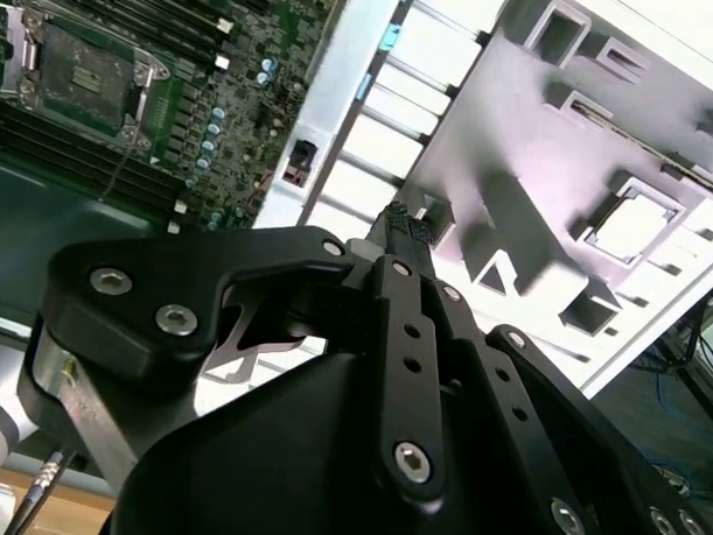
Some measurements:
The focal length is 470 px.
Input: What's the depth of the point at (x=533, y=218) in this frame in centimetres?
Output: 29.4
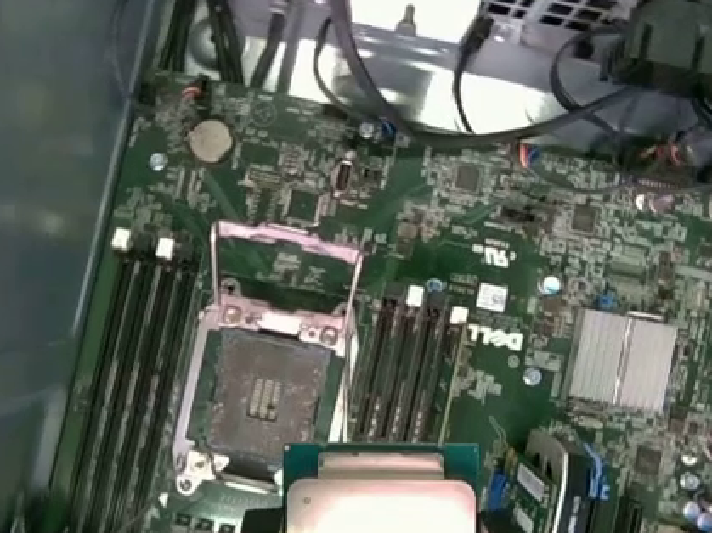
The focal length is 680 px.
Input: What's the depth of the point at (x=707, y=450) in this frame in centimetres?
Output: 31.9
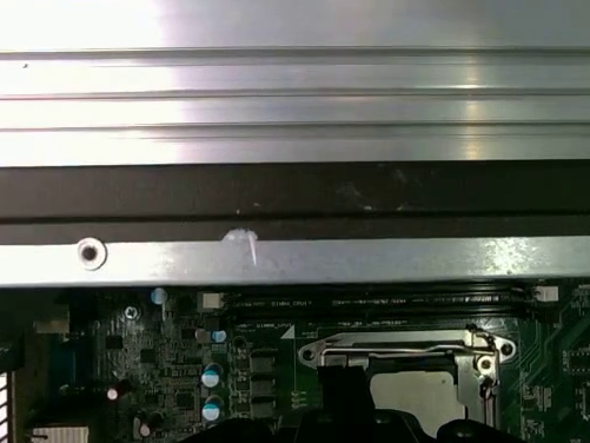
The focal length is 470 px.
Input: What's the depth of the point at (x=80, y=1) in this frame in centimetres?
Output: 24.3
